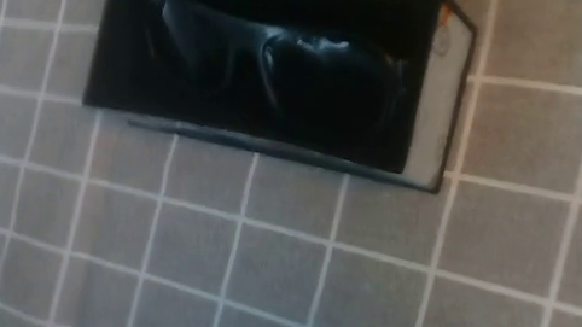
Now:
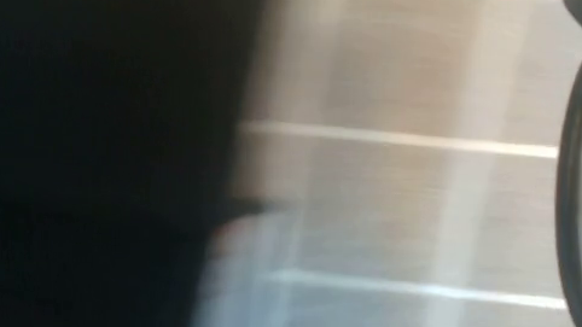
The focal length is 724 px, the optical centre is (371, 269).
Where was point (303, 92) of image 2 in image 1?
out of view
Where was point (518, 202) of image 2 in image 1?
out of view
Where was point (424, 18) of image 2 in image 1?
out of view
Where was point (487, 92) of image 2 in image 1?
out of view
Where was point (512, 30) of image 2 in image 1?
out of view
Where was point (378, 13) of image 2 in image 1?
out of view
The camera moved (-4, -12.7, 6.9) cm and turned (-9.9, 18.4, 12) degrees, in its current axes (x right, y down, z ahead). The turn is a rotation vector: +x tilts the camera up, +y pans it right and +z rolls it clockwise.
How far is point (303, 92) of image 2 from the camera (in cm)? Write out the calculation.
Match in image 1: out of view, so can't triangulate
Estimated depth ~ 19.0 cm
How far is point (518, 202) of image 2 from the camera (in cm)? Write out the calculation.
Match in image 1: out of view, so can't triangulate
Estimated depth ~ 18.9 cm
